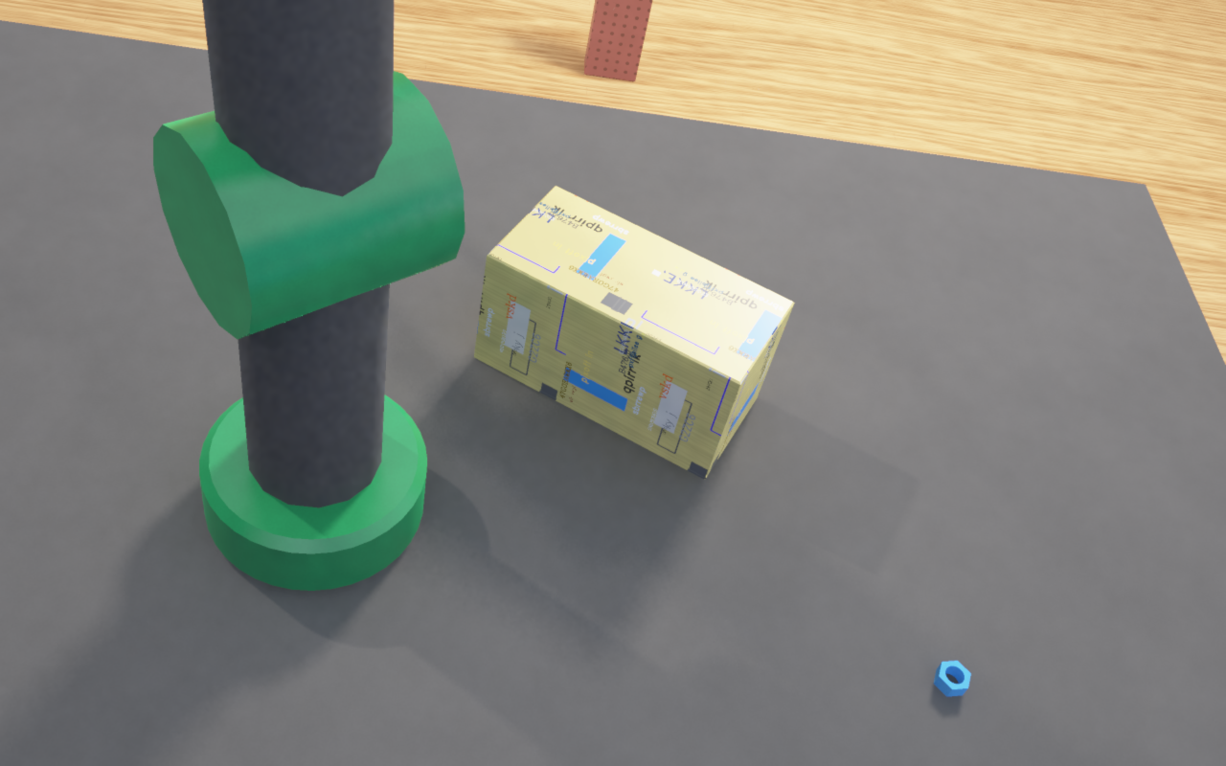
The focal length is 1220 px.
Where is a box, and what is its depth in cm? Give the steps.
Location: (627, 328)
Opposite edges: (579, 412), (665, 240)
Size in the image = √((665 - 579)² + (412 - 240)²) = 192 px
Real size ≈ 9.0 cm
Distance = focal length · real size / size in the image = 1220 · 9.0 / 192 = 57.2 cm
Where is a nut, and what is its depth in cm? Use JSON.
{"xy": [957, 673], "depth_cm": 52.1}
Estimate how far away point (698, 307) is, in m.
0.546
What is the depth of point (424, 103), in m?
0.389
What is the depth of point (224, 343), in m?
0.576
